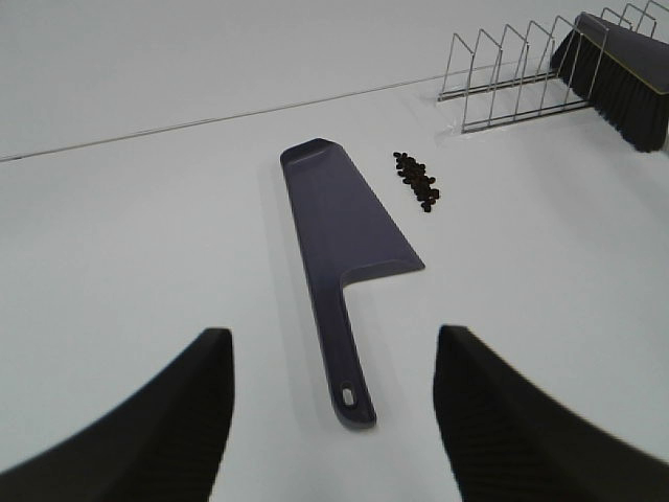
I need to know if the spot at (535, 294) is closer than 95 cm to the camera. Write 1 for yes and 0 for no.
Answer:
1
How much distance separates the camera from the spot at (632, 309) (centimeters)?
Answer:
I'd estimate 47.5 cm.
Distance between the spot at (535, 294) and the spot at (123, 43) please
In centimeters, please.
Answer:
Roughly 72.9 cm.
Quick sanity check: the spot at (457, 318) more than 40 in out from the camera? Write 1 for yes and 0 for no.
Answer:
0
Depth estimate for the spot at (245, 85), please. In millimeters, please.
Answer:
Roughly 747 mm from the viewpoint.
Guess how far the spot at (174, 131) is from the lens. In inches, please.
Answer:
Roughly 26.6 in.
